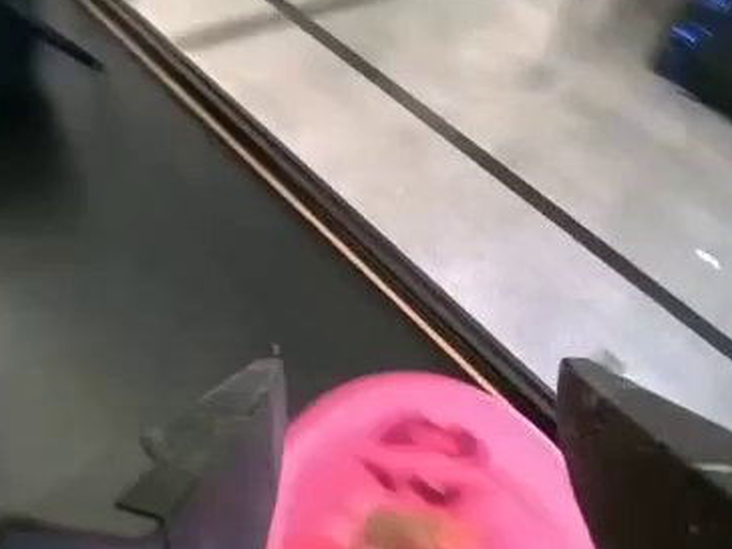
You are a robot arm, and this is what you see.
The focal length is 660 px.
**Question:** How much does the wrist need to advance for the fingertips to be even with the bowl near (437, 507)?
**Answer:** Still 20.0 cm.

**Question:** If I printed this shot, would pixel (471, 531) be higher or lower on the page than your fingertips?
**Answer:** In the shot, pixel (471, 531) appears lower than the fingertips.

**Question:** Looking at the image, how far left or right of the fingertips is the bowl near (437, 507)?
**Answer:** 3.2 cm to the right.

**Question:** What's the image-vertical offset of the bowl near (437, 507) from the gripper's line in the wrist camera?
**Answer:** The bowl near (437, 507) is 18.8 cm down.

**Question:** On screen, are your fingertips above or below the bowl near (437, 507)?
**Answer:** The fingertips appear above the bowl near (437, 507) in the photo.

